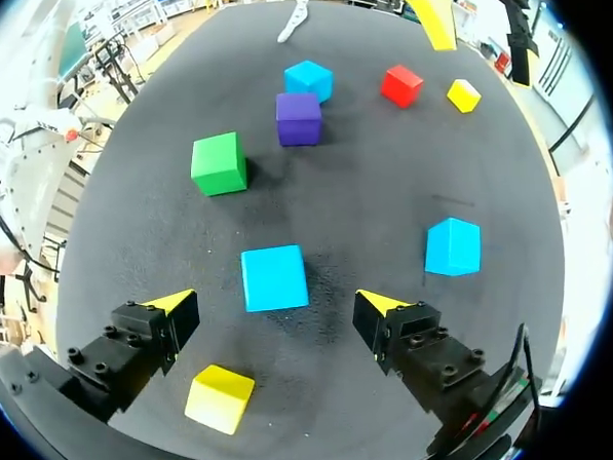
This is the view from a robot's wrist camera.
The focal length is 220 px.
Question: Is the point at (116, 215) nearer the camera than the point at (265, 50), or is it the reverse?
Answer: The point at (116, 215)

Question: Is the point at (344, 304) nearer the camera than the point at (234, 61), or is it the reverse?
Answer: The point at (344, 304)

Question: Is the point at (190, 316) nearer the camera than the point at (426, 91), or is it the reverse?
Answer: The point at (190, 316)

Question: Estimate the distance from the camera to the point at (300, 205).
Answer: Roughly 14.3 centimetres

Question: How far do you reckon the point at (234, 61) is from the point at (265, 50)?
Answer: Roughly 4.2 centimetres

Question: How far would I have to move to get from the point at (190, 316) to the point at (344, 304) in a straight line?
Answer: Roughly 8.7 centimetres

